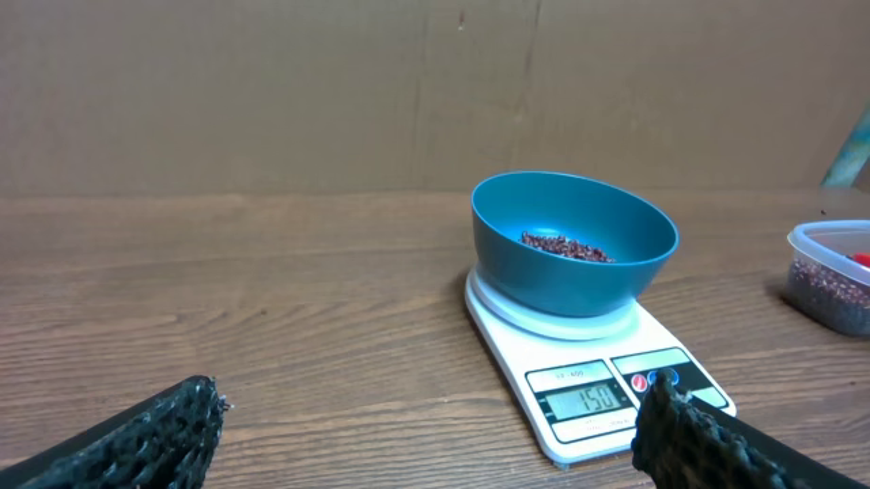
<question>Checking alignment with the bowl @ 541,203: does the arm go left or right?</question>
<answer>Right</answer>
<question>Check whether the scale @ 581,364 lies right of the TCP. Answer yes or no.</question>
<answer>Yes</answer>
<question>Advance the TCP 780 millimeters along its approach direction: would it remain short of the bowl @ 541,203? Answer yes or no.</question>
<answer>No</answer>
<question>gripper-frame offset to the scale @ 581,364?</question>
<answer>107 millimeters to the right, then 150 millimeters down, then 183 millimeters forward</answer>
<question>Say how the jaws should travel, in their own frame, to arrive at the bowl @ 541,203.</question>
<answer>105 millimeters to the right, then 84 millimeters down, then 346 millimeters forward</answer>
